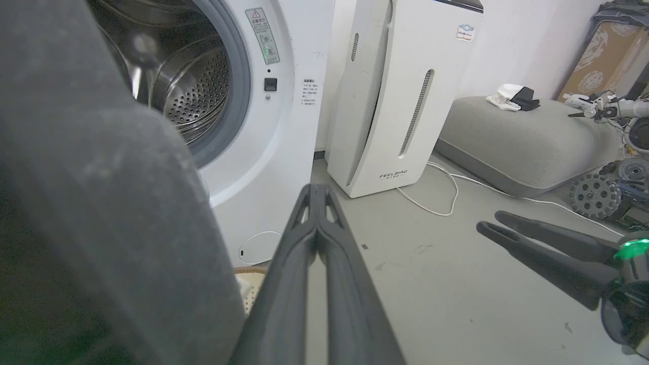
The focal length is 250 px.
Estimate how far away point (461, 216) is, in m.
0.96
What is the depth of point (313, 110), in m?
0.47
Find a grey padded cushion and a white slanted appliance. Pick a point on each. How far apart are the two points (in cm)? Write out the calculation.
Grey padded cushion: pixel (533, 148), depth ≈ 93.3 cm
White slanted appliance: pixel (413, 34), depth ≈ 65.6 cm
Gap across the image ≈ 64.1 cm
Depth gap = 93.3 - 65.6 = 27.7 cm
Straight-line distance = √(gap across the image² + depth gap²) = √(64.1² + 27.7²) = 69.8 cm
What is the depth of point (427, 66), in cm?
73.3
